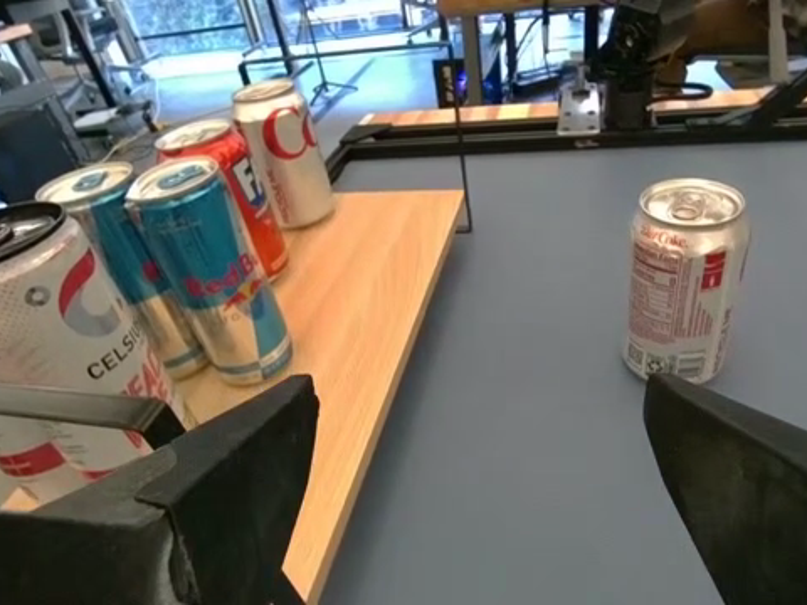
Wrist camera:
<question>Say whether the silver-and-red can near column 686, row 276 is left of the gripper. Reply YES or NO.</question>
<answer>NO</answer>
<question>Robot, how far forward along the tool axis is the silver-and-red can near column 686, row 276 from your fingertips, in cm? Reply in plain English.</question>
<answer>The axial distance from the jaws to the silver-and-red can near column 686, row 276 is 19.5 centimeters.</answer>
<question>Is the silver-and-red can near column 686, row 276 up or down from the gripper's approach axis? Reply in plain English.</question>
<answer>For pointing at the silver-and-red can near column 686, row 276, the required vertical shift in the end effector's frame is down.</answer>
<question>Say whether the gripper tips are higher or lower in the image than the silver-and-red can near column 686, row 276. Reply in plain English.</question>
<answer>The gripper tips are lower in the image.</answer>
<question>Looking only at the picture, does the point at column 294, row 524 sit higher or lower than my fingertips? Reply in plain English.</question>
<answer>The point at column 294, row 524 is lower in the picture.</answer>
